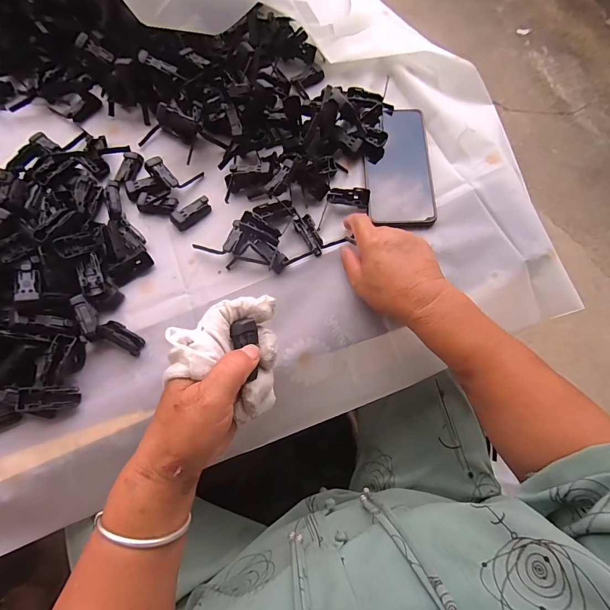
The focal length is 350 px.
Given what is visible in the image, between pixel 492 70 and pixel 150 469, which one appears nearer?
pixel 150 469

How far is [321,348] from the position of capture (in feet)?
1.186

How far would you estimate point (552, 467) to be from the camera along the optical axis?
270 millimetres

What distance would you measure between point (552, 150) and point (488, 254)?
104.7cm

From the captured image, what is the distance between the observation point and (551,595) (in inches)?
7.35

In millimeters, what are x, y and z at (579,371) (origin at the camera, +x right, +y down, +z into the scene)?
(677, 163, 869)

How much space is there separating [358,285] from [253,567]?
274mm

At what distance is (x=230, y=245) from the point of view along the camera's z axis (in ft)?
1.267

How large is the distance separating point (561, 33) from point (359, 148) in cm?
153.7

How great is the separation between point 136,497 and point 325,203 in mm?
332

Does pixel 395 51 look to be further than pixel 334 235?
Yes

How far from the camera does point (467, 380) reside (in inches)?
12.02

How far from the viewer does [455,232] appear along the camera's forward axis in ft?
1.288

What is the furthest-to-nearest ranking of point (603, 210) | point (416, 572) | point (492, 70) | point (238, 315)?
1. point (492, 70)
2. point (603, 210)
3. point (238, 315)
4. point (416, 572)

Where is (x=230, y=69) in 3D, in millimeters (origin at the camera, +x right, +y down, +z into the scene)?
(-94, -298, 446)

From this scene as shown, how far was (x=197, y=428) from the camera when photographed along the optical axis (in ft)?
0.735

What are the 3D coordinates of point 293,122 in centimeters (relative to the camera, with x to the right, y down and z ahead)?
(-1.4, -22.5, 43.5)

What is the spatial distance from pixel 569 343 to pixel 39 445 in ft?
3.521

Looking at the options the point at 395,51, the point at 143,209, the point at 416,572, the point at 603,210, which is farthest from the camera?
the point at 603,210

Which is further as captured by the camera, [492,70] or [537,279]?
[492,70]

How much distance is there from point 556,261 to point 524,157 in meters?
1.008

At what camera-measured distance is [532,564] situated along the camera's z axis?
0.200 m

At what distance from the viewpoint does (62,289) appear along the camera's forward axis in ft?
1.187
